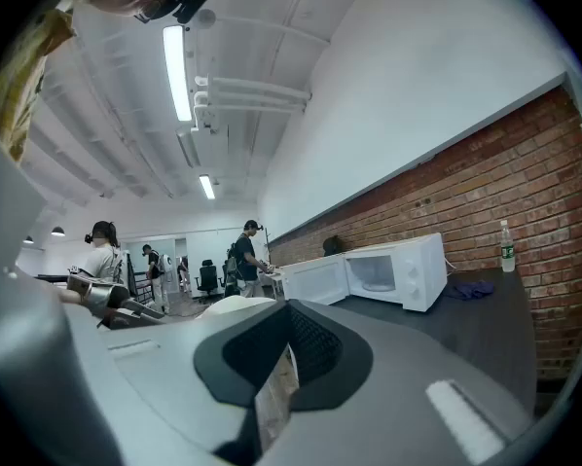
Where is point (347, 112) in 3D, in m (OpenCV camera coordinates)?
(0.479, -1.012, 0.977)

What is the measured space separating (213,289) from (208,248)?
1.30m

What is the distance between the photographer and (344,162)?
115.9 centimetres

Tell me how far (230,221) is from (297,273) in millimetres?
4559

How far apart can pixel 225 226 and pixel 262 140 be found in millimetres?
3086

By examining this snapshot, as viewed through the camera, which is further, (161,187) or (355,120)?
(161,187)

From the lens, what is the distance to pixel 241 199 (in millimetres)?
4900

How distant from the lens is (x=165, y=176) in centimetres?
329.2

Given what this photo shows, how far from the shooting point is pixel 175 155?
8.628 ft

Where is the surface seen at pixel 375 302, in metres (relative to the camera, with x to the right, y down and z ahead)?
(0.394, 0.326, 0.601)

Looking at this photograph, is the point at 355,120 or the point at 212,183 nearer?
the point at 355,120

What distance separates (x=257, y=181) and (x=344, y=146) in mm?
3373

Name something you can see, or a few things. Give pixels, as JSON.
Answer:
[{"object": "microwave", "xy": [392, 268]}]

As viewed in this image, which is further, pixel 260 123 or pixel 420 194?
pixel 260 123

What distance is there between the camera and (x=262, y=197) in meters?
4.60

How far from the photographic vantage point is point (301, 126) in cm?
174.0

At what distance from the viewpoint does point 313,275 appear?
715mm

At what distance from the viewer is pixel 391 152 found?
0.74m
